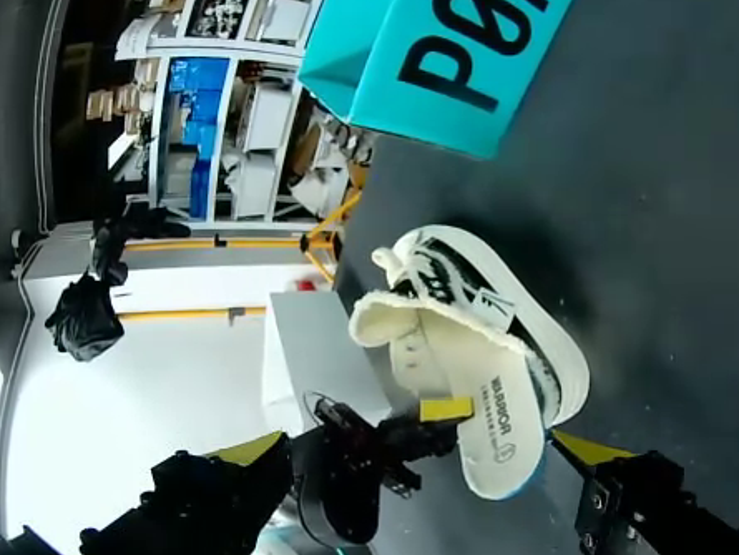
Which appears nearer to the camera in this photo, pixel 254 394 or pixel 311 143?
pixel 254 394

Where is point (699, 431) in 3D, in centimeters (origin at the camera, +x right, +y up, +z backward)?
(21.0, -9.4, -13.2)

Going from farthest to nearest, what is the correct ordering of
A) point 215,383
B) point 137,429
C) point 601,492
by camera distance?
point 215,383, point 137,429, point 601,492

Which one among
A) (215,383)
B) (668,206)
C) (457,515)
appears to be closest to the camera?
(668,206)

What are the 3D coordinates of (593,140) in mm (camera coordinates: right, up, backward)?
(170, 115, -220)

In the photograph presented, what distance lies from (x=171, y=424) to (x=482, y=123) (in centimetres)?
183.5

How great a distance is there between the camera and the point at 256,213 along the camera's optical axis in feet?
7.60

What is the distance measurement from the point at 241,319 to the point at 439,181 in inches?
76.57

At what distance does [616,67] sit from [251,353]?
2049 mm

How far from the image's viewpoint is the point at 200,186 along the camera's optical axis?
2.10m

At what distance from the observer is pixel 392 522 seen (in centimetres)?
50.9

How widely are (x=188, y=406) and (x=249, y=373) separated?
16.09 inches

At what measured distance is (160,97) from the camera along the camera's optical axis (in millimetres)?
1637

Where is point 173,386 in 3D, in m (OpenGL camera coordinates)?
(-1.083, -0.543, -1.621)

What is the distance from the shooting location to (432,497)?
404 mm

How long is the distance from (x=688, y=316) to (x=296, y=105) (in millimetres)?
2199

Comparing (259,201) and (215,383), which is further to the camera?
(259,201)

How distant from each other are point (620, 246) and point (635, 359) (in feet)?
0.27

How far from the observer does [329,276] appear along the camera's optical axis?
7.581 feet

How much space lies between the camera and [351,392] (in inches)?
20.19

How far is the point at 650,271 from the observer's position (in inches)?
7.13

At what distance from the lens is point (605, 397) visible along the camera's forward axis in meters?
0.21

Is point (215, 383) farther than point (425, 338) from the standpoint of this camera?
Yes
